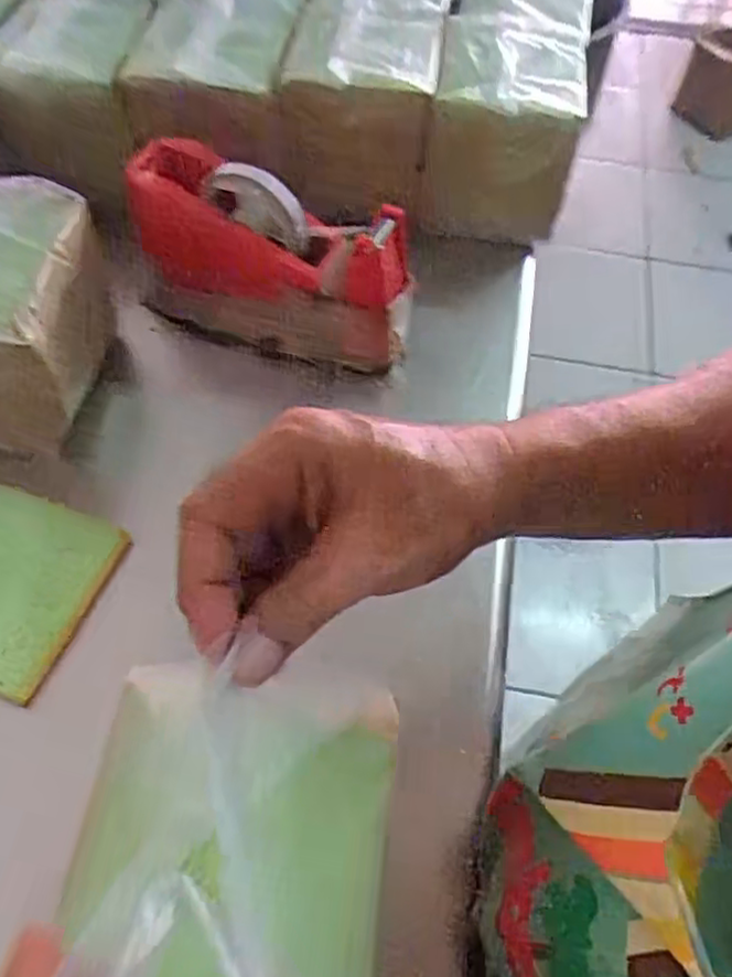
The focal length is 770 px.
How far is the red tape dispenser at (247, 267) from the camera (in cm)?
54.8
